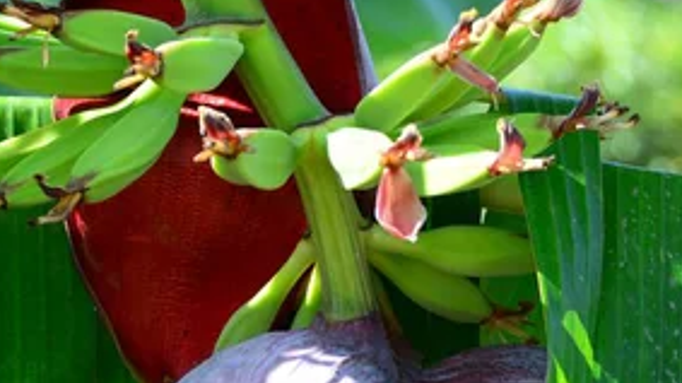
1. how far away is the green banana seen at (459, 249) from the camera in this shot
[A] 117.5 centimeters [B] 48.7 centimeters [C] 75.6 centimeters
A
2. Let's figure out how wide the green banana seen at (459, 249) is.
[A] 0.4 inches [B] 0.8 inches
B
